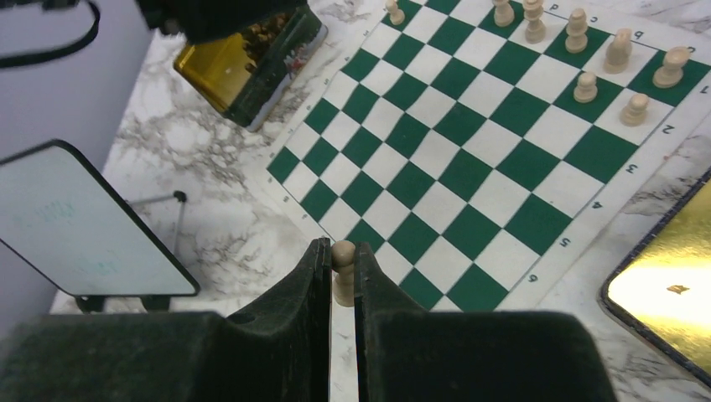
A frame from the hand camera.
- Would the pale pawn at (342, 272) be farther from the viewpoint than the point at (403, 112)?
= No
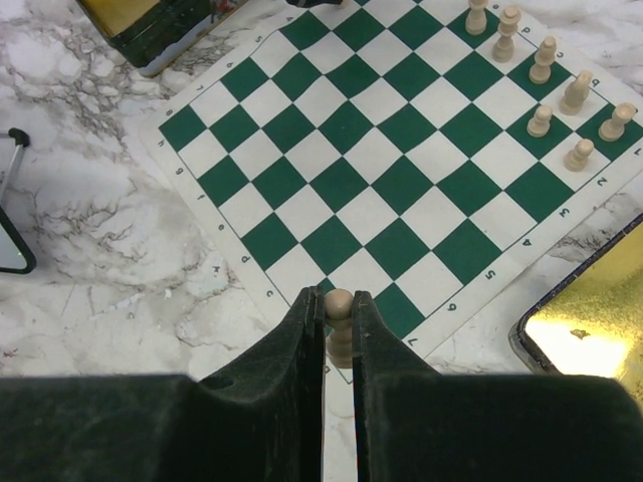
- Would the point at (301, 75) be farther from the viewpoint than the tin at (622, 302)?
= Yes
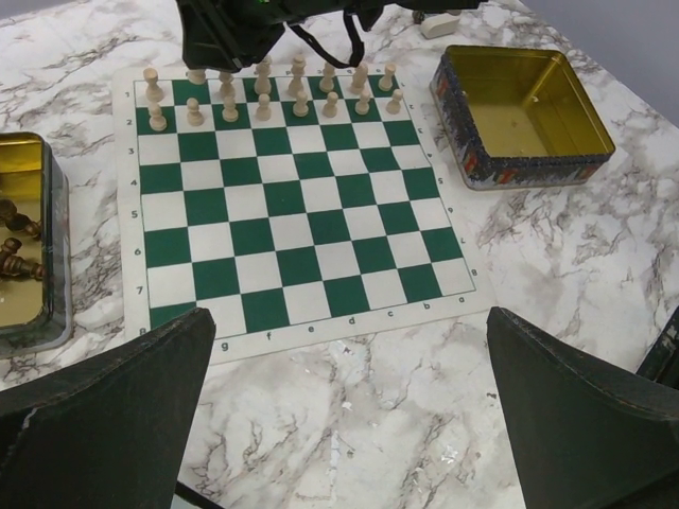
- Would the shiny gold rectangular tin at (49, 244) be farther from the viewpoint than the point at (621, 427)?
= Yes
